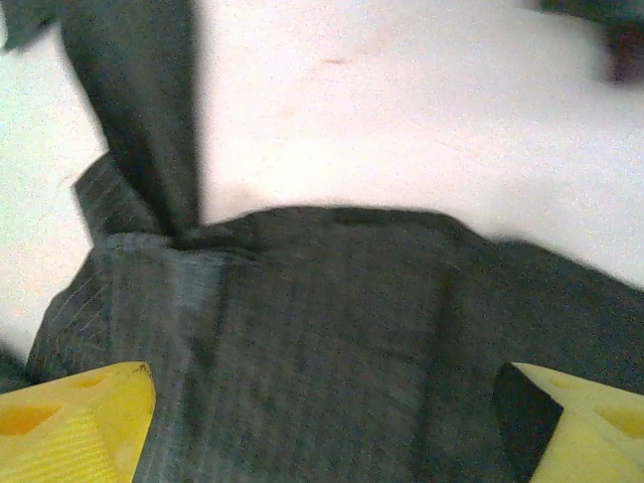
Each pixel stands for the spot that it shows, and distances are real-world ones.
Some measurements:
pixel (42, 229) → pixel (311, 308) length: 0.276 meters
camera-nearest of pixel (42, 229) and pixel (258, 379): pixel (258, 379)
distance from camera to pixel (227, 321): 0.245 meters
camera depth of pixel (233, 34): 0.244 meters
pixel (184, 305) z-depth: 0.252 meters
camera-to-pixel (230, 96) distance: 0.249 meters
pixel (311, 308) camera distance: 0.234 meters
